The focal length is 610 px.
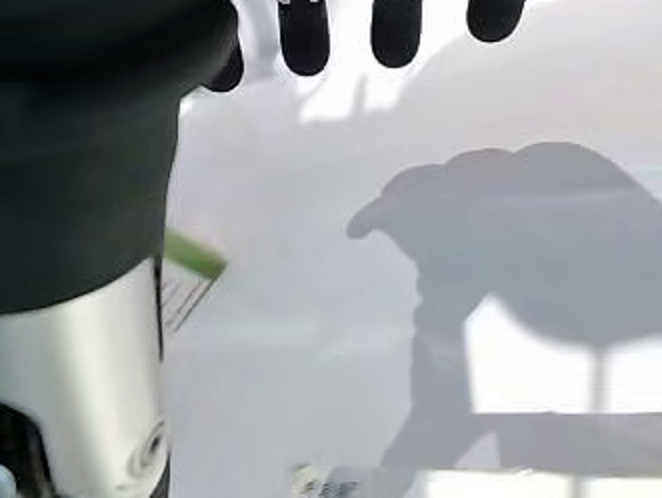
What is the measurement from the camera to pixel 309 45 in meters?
0.141

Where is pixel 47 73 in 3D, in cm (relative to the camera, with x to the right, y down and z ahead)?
(-2.1, -1.3, 4.6)

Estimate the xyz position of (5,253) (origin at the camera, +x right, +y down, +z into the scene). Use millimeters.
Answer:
(-28, 0, 54)

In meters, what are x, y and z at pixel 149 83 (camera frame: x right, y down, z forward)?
(-0.015, -0.014, 0.050)

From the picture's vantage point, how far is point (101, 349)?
0.064 m

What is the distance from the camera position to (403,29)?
128mm

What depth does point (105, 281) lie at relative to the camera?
0.060 metres

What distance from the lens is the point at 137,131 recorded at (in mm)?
53

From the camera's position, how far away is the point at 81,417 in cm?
6.6

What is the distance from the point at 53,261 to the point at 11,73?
0.017 meters

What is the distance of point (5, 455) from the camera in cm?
6.6

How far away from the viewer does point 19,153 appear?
48 mm

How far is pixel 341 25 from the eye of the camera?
0.305 meters
